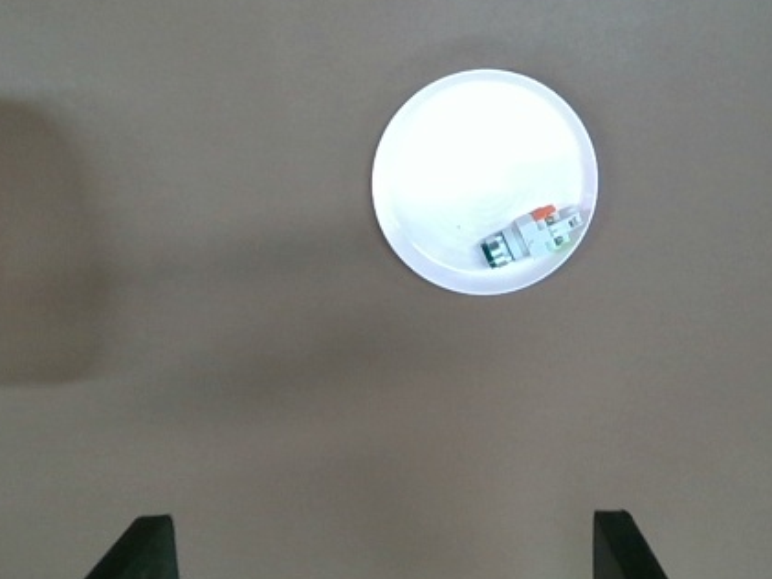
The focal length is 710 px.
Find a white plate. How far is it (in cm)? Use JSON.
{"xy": [486, 147], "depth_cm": 58.8}
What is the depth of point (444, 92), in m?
0.576
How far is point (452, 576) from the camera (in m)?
0.684
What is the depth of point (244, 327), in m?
0.632
